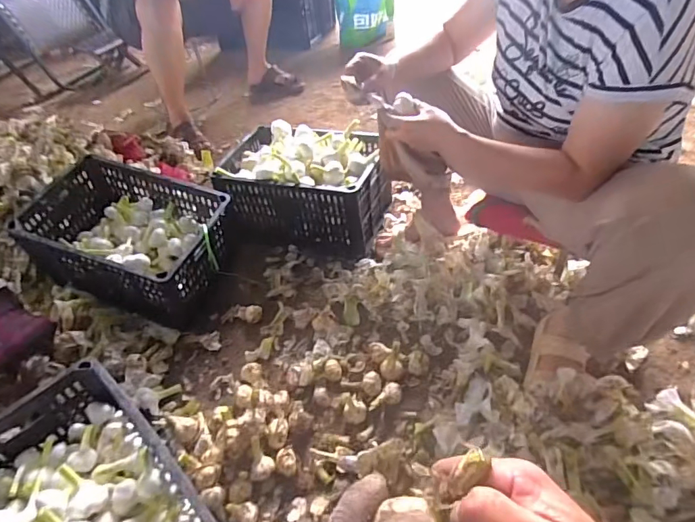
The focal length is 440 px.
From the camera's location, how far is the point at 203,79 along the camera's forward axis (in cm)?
213.3

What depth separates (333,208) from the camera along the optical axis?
1137 millimetres

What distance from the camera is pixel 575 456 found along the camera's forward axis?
0.755m

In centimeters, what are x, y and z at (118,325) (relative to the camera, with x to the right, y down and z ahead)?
(-55.6, 15.7, 108.0)

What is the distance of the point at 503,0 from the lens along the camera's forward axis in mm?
837

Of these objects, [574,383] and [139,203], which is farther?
[139,203]

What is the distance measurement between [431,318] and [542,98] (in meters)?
0.506

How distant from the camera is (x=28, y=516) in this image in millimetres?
696

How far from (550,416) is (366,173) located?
67.5 centimetres

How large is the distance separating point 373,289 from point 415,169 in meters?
0.319

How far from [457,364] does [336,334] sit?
288mm

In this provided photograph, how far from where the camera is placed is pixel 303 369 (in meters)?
0.938

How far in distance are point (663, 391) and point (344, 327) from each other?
2.132 feet

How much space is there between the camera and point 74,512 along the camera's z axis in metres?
0.652

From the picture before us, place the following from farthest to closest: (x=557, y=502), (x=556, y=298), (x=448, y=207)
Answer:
(x=448, y=207), (x=556, y=298), (x=557, y=502)

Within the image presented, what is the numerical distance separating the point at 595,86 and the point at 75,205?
1231 mm

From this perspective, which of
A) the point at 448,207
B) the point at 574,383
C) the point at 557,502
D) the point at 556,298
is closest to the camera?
the point at 557,502

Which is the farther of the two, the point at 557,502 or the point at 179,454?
the point at 179,454

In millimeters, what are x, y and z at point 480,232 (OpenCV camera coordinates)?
(334, -70, 1115)

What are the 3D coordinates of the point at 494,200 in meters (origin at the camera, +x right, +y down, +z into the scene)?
(0.328, -0.135, 0.993)

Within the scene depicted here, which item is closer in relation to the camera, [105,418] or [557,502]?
[557,502]

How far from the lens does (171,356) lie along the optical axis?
41.72 inches

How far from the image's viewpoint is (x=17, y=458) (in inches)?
30.03
